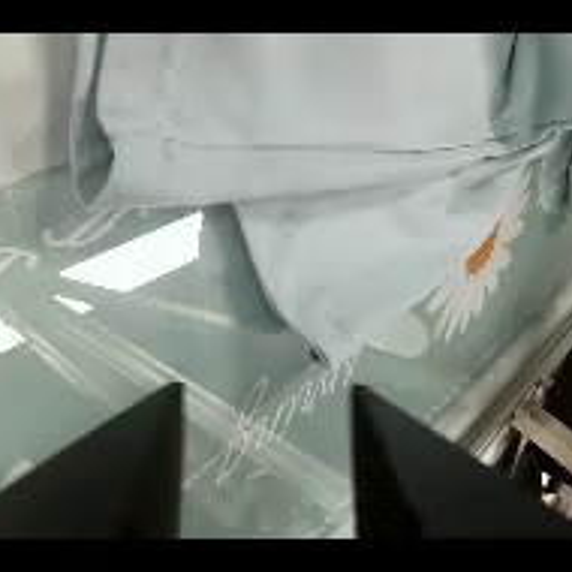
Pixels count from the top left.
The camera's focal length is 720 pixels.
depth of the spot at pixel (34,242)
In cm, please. 17.2 cm
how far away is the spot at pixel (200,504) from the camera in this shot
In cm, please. 27.4 cm
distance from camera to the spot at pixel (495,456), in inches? 23.9 in
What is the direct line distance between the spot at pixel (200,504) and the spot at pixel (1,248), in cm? 14.6 cm
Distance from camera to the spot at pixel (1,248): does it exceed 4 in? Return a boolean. True
